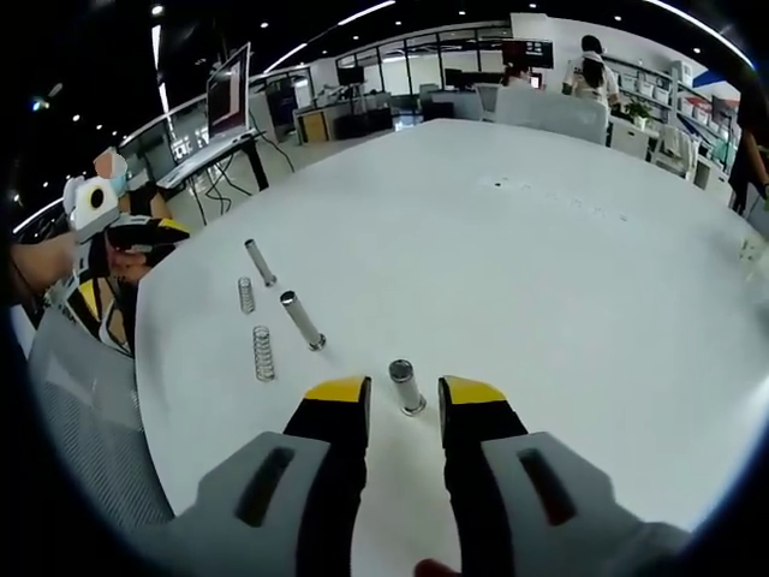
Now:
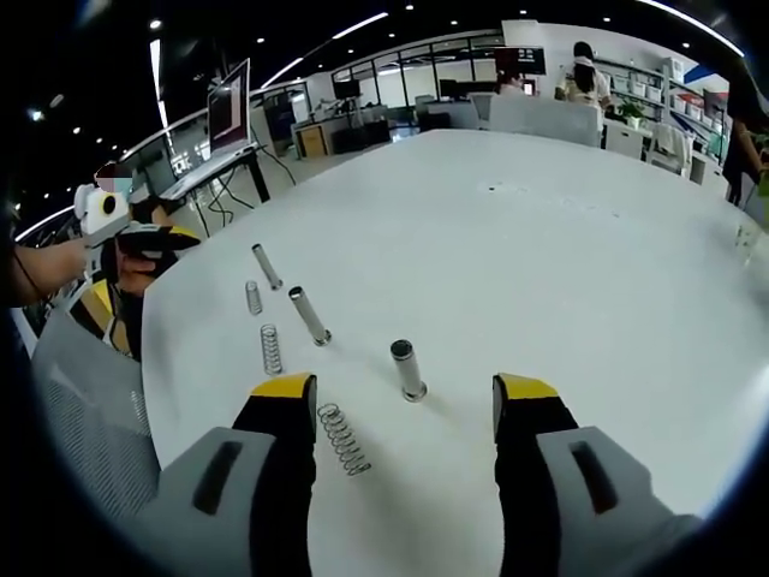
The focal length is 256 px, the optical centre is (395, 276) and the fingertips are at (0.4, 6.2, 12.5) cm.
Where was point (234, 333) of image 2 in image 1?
[226, 332]
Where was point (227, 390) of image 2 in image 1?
[219, 392]
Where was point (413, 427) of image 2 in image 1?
[410, 439]
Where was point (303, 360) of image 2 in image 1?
[296, 365]
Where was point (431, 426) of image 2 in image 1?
[428, 439]
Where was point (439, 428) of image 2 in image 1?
[435, 441]
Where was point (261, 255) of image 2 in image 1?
[254, 251]
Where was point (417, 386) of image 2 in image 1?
[415, 401]
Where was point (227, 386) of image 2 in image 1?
[219, 389]
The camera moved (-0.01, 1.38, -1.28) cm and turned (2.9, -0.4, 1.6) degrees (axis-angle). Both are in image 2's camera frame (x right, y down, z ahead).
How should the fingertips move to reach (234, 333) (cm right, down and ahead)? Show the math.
Match in image 1: (226, 332)
Lens distortion: too large to triangulate
Depth by eye: about 24.1 cm
Right of the camera: about -18.0 cm
Down from the camera: about 6.4 cm
From the fingertips = (right, down, depth) - fingertips = (-18.0, 6.4, 24.1) - (0.4, 6.2, 12.5) = (-18.4, 0.2, 11.6) cm
Between the fingers? no
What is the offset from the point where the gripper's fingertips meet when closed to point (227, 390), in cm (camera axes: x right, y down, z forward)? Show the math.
Match in image 1: (219, 392)
Lens distortion: too large to triangulate
Depth by eye: about 18.0 cm
Right of the camera: about -15.4 cm
Down from the camera: about 10.4 cm
From the fingertips = (right, down, depth) - fingertips = (-15.4, 10.4, 18.0) - (0.4, 6.2, 12.5) = (-15.8, 4.2, 5.5) cm
Between the fingers? no
